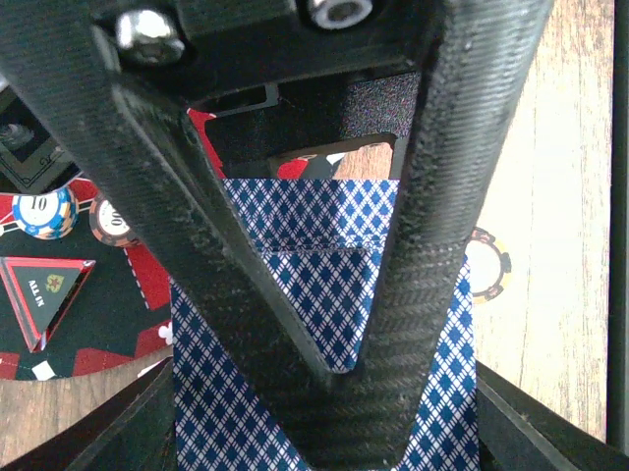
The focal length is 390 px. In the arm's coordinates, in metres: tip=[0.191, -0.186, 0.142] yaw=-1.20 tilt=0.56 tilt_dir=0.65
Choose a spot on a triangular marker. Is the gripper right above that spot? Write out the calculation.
Triangular marker: at (42, 287)
Going straight down, the gripper lands at: (320, 378)
Gap right in the picture: about -0.208 m
Gap up in the picture: about 0.020 m
Picture right, in the arm's axes = (cos(yaw), sin(yaw)) = (cos(-1.20), sin(-1.20)) = (0.362, -0.932)
Picture up, in the arm's axes = (-sin(yaw), cos(yaw)) = (0.932, 0.362)
Move = gap right * picture right + gap up * picture up = -0.208 * (0.362, -0.932) + 0.020 * (0.932, 0.362) = (-0.057, 0.201) m
New position = tip + move = (0.191, -0.186) + (-0.057, 0.201) = (0.134, 0.015) m
Length of the move = sqrt((-0.057)^2 + 0.201^2) = 0.209 m
Lined up (within 0.02 m)? 0.209 >= 0.02, so no
